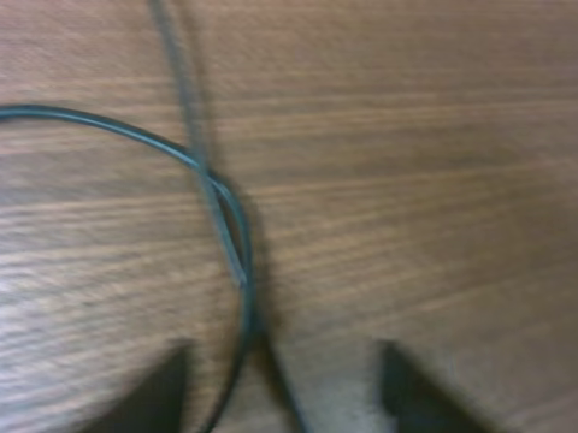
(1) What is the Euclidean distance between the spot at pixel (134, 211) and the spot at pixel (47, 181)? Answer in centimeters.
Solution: 2.5 cm
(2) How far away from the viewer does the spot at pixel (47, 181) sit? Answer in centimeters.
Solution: 11.2 cm
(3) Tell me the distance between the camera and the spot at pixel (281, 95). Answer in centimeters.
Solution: 13.8 cm
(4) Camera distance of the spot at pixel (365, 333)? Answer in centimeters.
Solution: 12.9 cm
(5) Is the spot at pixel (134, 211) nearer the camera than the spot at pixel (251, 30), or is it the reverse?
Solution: The spot at pixel (134, 211)
